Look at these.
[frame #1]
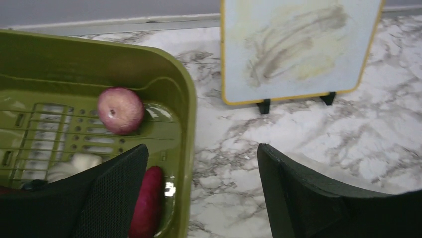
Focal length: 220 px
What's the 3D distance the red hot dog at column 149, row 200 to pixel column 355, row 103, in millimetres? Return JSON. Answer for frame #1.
{"result_mm": 470}
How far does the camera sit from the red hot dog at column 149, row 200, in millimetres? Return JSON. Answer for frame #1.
{"result_mm": 301}
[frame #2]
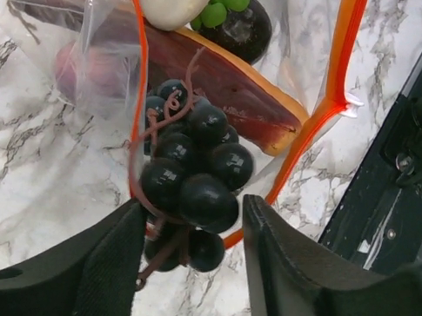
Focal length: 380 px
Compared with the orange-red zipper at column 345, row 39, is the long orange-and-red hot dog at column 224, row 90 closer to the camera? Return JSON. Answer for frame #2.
{"result": false}
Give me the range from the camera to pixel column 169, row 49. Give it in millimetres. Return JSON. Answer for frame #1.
{"result_mm": 457}
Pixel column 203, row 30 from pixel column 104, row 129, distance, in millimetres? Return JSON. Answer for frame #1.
{"result_mm": 297}
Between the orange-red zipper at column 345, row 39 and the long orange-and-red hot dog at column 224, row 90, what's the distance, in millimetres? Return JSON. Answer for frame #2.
{"result_mm": 80}
